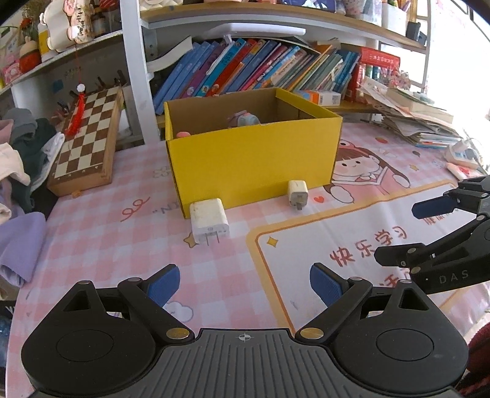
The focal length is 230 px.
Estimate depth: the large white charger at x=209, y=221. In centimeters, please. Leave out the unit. 26.7
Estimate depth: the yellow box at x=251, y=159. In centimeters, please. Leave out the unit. 28.1
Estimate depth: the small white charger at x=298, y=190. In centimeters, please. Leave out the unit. 30.7
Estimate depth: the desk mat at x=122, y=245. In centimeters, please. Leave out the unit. 27.3
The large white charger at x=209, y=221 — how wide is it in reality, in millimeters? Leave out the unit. 43
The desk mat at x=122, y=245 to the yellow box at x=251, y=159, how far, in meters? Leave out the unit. 0.205
